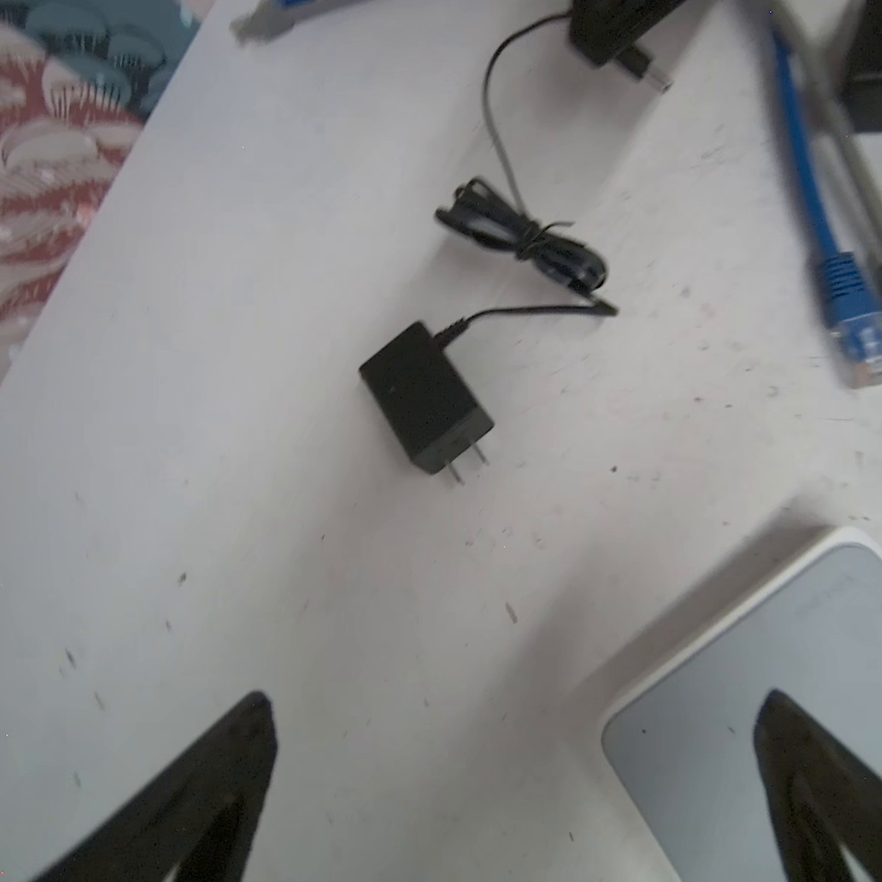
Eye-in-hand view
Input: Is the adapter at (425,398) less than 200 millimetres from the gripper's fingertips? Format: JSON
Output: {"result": true}
